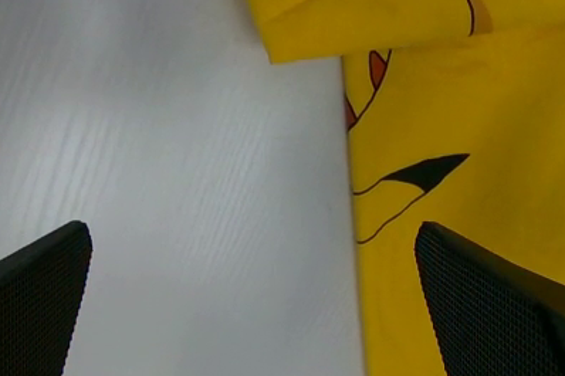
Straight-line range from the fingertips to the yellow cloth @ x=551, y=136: 29 cm.
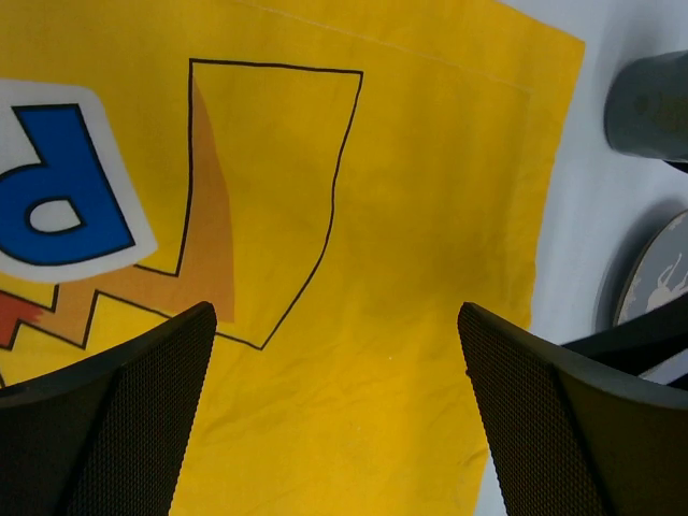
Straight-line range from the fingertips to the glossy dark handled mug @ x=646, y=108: 33 cm.
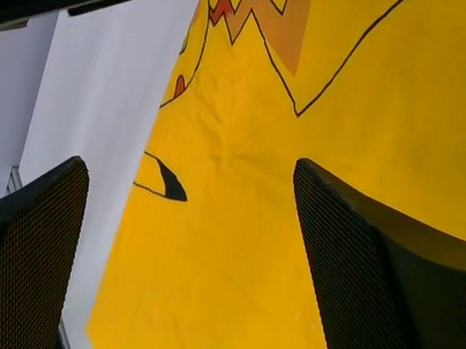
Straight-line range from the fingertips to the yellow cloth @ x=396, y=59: 12 cm.
